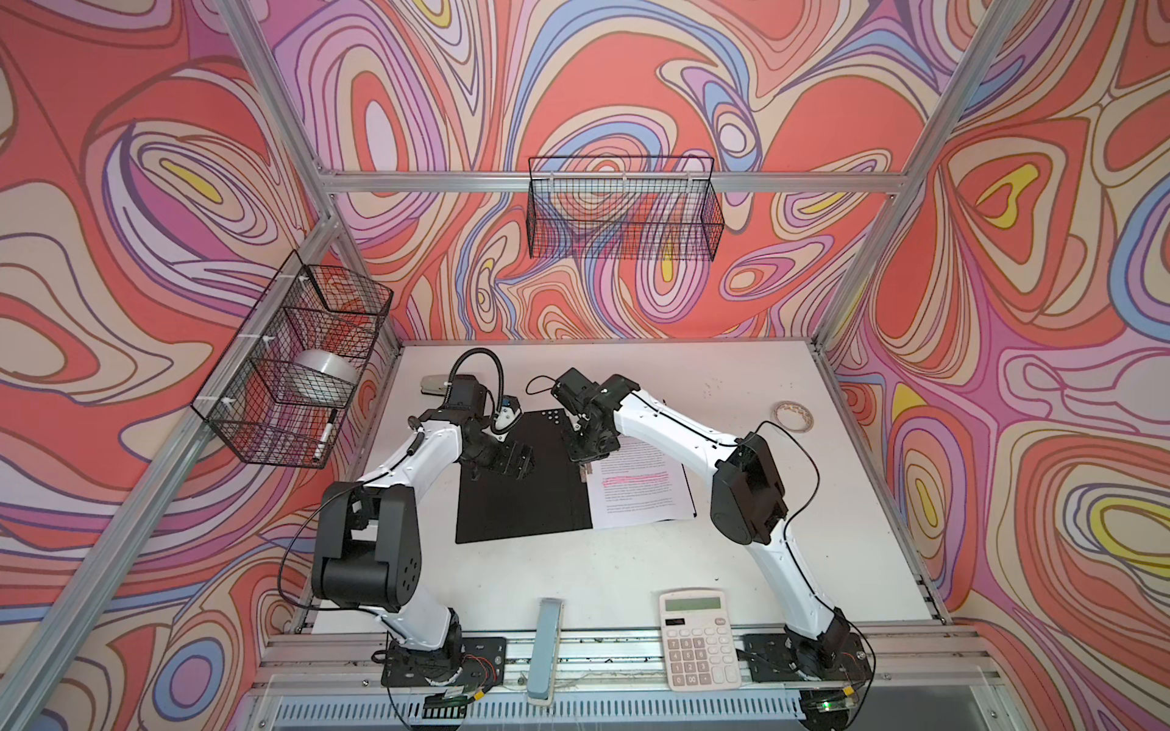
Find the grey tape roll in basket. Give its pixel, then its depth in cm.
(345, 371), 75.0 cm
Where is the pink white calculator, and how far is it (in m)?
(701, 653), 0.737 m
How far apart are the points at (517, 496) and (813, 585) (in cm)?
56.6
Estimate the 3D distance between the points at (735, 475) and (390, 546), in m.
0.40
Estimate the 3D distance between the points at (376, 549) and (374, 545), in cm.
2.3
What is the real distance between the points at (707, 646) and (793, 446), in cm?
38.9
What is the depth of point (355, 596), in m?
0.46
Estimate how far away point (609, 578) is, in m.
0.84
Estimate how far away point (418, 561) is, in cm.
50.4
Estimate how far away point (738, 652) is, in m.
0.74
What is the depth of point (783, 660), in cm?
74.2
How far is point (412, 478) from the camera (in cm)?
51.5
